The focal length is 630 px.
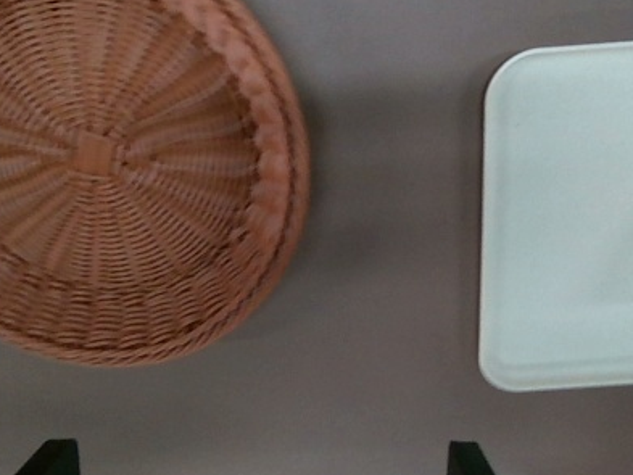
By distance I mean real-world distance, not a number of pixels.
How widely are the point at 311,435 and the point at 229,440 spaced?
7.2 centimetres

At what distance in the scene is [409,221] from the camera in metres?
0.464

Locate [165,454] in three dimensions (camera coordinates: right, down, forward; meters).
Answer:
(-0.134, 0.193, 0.549)

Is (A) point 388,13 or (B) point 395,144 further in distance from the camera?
(B) point 395,144

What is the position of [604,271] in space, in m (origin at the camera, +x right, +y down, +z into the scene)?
(0.220, 0.026, 0.475)

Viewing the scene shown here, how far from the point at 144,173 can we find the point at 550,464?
0.422 meters

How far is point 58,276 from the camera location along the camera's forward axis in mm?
470

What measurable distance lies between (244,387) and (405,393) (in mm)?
135

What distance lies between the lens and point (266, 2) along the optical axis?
0.410 metres

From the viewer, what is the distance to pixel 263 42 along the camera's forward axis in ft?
1.186

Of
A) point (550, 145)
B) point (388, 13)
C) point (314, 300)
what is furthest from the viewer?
point (314, 300)

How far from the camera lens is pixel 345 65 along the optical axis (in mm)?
424

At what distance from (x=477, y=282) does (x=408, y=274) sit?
0.054 metres

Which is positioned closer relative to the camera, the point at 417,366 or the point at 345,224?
the point at 345,224

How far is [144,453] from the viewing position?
0.548 meters

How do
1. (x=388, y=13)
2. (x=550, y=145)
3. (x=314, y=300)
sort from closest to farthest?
(x=388, y=13) < (x=550, y=145) < (x=314, y=300)

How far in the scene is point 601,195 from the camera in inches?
17.83

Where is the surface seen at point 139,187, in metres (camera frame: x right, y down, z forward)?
(-0.126, -0.036, 0.446)

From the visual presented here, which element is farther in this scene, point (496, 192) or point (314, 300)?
point (314, 300)

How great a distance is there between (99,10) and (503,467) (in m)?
0.486

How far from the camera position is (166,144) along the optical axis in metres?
0.434

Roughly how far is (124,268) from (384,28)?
0.833ft

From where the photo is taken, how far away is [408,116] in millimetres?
436
